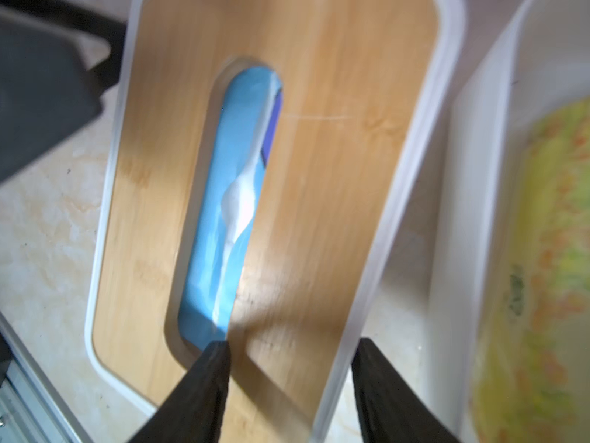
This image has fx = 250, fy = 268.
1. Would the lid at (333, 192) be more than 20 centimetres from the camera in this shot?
nope
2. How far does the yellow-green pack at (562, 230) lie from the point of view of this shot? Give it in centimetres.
7.0 centimetres
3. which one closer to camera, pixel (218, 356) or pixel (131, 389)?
pixel (218, 356)
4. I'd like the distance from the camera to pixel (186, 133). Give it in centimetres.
9.8 centimetres
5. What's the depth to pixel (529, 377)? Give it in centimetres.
7.4 centimetres
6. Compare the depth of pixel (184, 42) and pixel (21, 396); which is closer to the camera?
pixel (184, 42)
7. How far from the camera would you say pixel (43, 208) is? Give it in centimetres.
22.5 centimetres
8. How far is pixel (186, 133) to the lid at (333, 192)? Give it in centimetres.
6.4 centimetres
